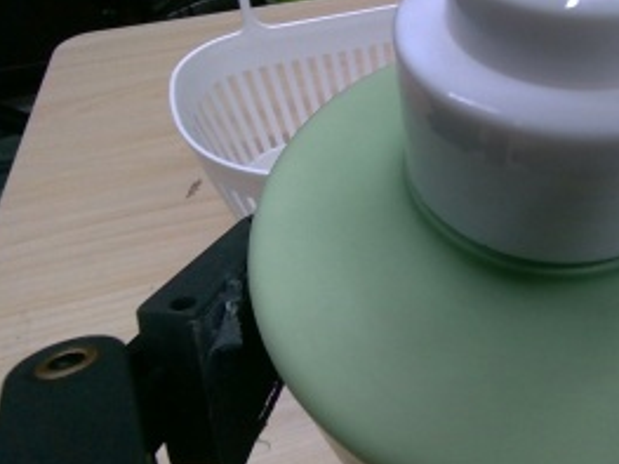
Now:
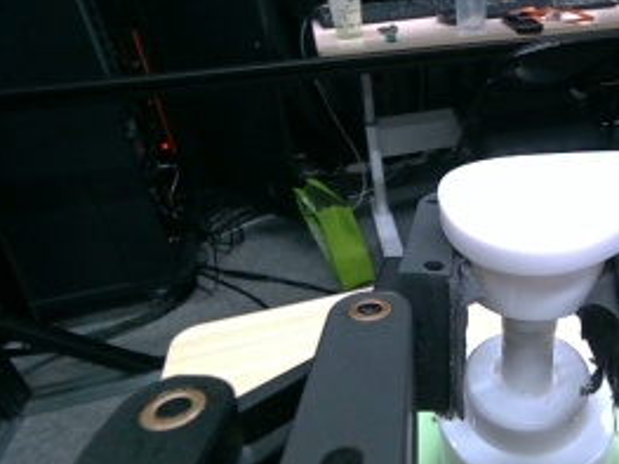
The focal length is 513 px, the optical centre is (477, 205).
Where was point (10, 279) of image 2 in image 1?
out of view
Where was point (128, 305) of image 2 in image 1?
hidden
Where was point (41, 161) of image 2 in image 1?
out of view
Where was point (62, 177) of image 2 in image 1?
out of view
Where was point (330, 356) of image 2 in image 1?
on the gripper
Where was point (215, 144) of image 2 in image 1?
out of view
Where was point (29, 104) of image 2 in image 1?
out of view
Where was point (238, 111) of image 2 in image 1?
out of view
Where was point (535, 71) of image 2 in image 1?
out of view
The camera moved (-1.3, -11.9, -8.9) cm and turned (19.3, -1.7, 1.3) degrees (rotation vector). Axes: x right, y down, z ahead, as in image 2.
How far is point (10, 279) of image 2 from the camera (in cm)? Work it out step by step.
Match in image 1: out of view, so can't triangulate
Depth by eye ≈ 117.0 cm
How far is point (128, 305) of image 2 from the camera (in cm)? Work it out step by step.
Match in image 1: hidden, so can't triangulate
Depth by eye ≈ 146.7 cm
